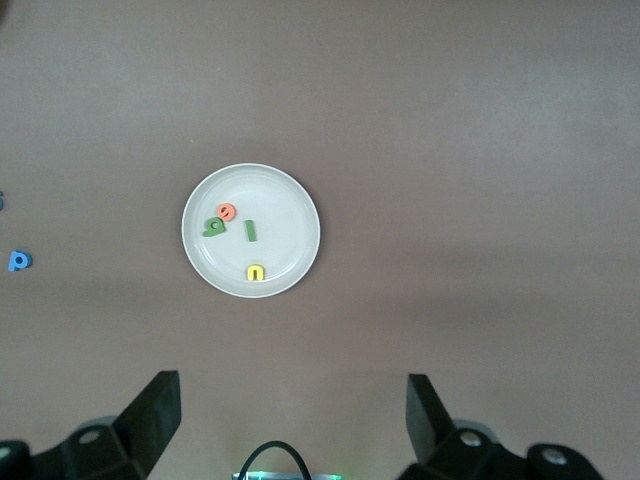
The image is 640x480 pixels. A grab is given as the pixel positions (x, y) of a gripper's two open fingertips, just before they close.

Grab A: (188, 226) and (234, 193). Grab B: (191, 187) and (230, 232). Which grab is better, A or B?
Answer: B

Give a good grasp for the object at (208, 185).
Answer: [[194, 182], [241, 221]]

